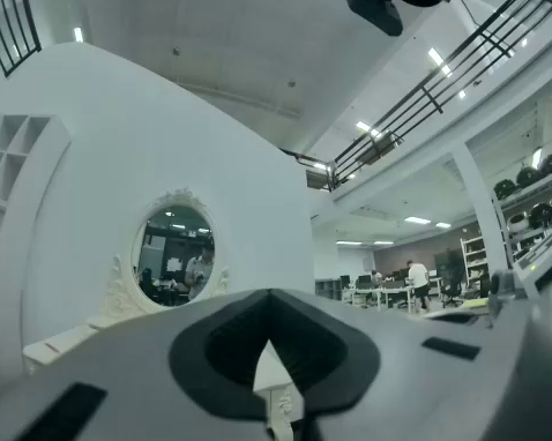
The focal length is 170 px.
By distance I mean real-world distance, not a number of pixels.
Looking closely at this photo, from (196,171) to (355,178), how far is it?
2911mm

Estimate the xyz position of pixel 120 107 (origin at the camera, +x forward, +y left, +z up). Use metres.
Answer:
(0.879, 1.190, 0.843)

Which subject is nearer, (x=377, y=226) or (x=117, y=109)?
(x=117, y=109)

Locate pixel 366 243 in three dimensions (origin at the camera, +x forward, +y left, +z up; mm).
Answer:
(5163, -2837, -737)

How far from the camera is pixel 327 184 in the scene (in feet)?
12.361

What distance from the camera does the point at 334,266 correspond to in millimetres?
4472

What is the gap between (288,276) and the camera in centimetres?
108.3

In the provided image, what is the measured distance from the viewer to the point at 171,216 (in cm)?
89.1

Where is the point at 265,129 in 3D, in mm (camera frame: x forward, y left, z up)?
(4941, 322, 2807)

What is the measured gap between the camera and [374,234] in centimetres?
532.8

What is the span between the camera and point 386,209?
12.830 ft

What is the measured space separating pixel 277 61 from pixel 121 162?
393.8cm

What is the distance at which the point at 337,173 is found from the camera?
3611mm

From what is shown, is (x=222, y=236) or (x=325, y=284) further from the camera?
(x=325, y=284)

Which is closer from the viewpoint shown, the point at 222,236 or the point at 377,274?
the point at 222,236

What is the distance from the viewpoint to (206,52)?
2.650 meters

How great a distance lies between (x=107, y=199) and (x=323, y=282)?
439.1cm

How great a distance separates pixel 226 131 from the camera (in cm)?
120.5

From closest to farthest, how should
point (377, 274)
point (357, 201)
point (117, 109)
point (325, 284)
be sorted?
point (117, 109)
point (357, 201)
point (325, 284)
point (377, 274)

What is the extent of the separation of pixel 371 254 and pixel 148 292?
639.3 cm

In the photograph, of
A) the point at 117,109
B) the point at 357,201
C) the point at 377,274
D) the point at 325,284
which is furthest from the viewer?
the point at 377,274

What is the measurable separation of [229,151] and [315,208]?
121.25 inches

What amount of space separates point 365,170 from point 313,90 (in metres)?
2.501
